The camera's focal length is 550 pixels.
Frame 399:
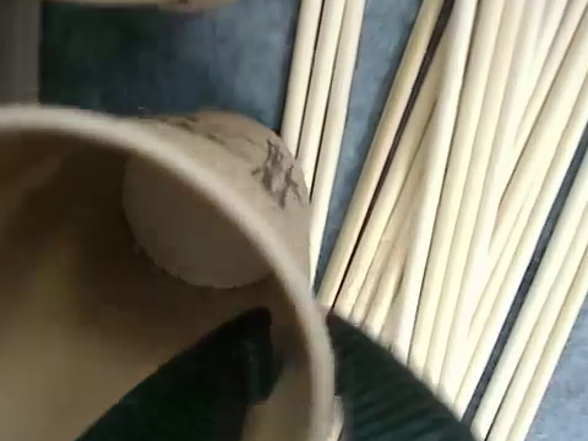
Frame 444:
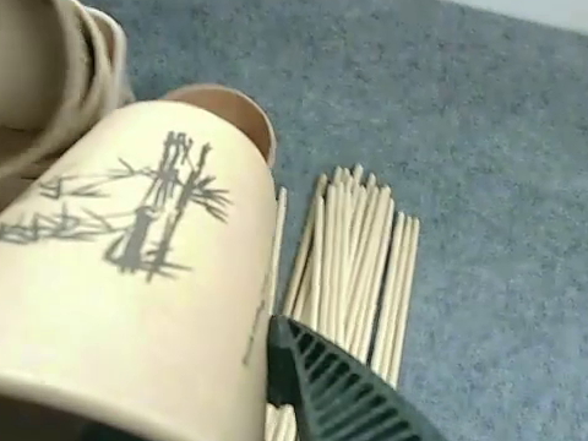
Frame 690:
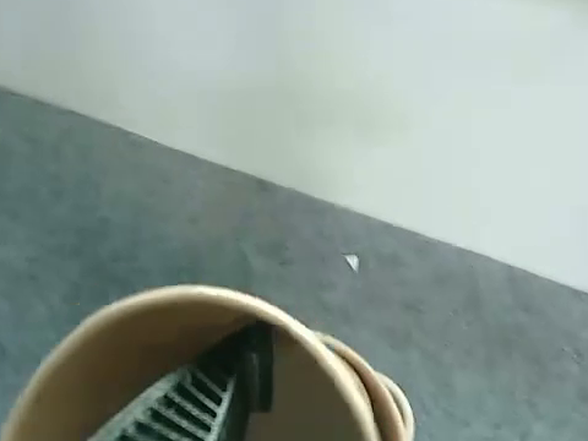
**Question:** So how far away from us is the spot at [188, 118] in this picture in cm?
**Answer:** Roughly 44.6 centimetres

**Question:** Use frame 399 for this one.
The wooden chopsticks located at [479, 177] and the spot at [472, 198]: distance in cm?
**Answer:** Roughly 0.7 centimetres

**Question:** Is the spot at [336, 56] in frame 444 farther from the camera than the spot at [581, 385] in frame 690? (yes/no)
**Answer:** Yes

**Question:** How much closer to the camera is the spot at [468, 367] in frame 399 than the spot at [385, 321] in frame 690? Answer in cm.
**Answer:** 20.2 centimetres

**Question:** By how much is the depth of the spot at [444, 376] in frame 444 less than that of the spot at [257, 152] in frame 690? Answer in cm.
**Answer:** 8.6 centimetres

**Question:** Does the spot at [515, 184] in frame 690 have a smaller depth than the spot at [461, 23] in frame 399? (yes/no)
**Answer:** No

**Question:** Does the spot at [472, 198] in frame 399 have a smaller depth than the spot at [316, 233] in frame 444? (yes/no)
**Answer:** Yes

